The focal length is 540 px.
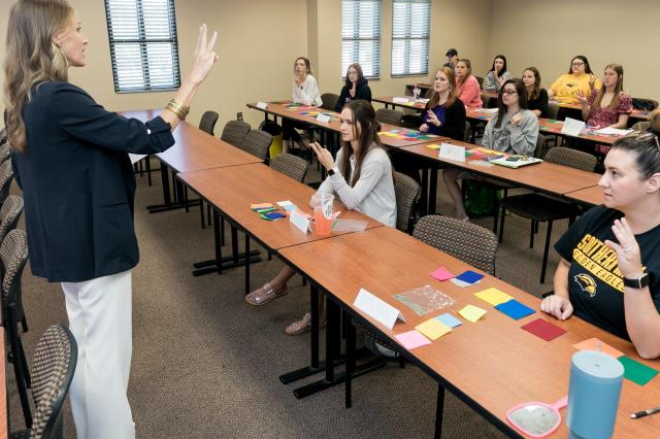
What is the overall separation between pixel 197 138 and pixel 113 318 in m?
3.38

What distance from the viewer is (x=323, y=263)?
2.35 m

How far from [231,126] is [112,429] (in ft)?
11.8

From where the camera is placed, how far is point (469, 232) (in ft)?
7.92

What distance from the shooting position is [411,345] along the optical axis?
1730 mm

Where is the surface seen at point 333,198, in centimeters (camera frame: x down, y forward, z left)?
(-12, 294, -2)

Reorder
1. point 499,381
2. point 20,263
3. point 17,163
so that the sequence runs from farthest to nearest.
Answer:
point 20,263 > point 17,163 > point 499,381

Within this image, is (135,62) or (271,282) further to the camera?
(135,62)

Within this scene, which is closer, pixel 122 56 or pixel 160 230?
pixel 160 230

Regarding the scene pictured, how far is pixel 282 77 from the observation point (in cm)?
835

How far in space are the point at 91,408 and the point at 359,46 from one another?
8007 millimetres

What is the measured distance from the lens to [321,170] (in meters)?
6.38

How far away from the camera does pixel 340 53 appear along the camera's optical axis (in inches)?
328

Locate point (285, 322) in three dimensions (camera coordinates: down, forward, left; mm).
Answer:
(622, 3360, 271)

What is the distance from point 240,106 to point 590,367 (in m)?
7.59

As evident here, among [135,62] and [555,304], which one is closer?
[555,304]

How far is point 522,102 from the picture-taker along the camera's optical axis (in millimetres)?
4639

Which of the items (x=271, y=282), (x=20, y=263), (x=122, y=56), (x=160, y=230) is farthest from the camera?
(x=122, y=56)

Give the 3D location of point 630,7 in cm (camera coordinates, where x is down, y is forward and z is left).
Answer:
(-326, 790, -464)

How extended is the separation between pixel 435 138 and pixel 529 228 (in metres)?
1.20

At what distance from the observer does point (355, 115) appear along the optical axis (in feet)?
9.77

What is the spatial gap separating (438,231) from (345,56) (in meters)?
7.00

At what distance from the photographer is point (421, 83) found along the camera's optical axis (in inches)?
378
